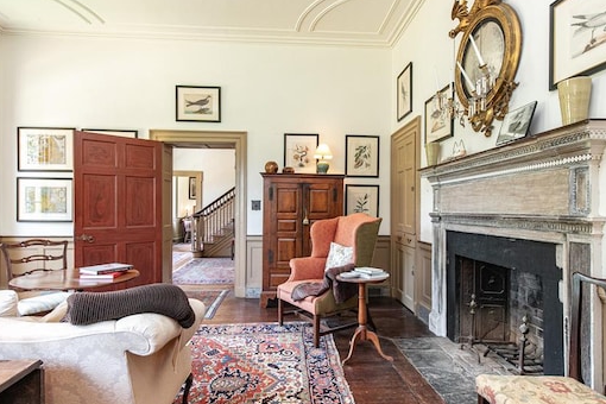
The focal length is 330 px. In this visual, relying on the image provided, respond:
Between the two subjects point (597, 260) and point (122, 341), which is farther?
point (597, 260)

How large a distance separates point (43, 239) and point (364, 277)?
4.27 m

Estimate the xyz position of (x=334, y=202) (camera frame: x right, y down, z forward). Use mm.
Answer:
(405, 13, 4211)

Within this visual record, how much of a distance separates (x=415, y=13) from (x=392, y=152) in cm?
170

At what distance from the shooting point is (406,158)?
4.17m

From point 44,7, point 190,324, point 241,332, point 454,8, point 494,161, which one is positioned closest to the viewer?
point 190,324

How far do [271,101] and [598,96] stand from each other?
368cm

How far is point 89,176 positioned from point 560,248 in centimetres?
447

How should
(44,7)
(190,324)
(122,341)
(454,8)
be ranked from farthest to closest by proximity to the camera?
(44,7) > (454,8) > (190,324) > (122,341)

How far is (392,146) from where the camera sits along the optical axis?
4.70 m

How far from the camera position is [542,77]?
6.64 feet

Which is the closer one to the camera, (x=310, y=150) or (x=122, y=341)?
(x=122, y=341)

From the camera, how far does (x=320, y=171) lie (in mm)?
4392

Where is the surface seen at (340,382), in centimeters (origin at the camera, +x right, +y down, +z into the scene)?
(27, 128, 231)

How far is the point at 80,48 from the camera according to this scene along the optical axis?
4.50 metres

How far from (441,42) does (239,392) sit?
11.5 feet

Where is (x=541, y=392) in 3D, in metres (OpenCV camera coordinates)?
(1.00, 0.80, 1.35)

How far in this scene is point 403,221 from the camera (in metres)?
4.28

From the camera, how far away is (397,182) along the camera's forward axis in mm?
4524

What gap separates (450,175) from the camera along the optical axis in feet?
9.57

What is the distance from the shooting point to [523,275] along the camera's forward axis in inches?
100

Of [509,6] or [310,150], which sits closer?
[509,6]

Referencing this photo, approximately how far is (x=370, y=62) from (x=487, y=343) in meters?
3.79
